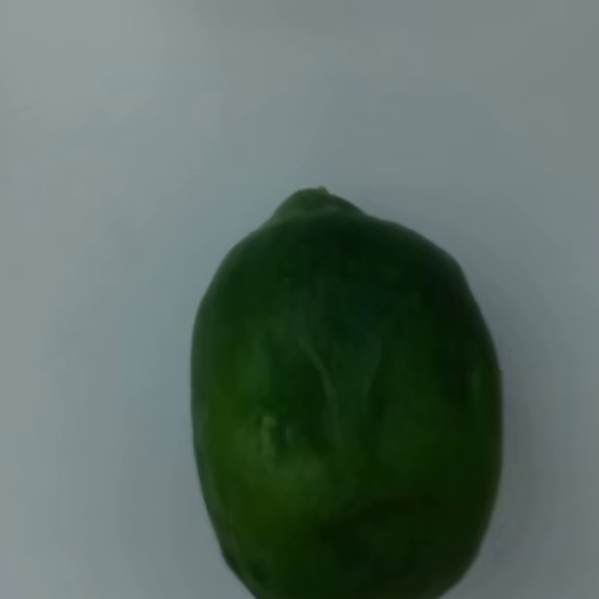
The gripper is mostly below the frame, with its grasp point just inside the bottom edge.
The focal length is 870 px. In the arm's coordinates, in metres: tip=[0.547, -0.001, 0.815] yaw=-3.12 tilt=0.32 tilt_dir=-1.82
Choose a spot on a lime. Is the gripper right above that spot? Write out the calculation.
Lime: at (347, 413)
Where the gripper would land: (297, 522)
Offset right in the picture ≈ 0.008 m
Offset up in the picture ≈ 0.019 m
Picture right, in the arm's axes = (cos(yaw), sin(yaw)) = (cos(-3.12), sin(-3.12)) = (-1.000, -0.022)
Picture up, in the arm's axes = (-sin(yaw), cos(yaw)) = (0.022, -1.000)
Move = offset right * picture right + offset up * picture up = 0.008 * (-1.000, -0.022) + 0.019 * (0.022, -1.000) = (-0.008, -0.019) m
Target = tip + move = (0.547, -0.001) + (-0.008, -0.019) = (0.539, -0.020) m
Length of the move = sqrt((-0.008)^2 + (-0.019)^2) = 0.021 m
Lined up (within 0.02 m)? 0.021 >= 0.02, so no
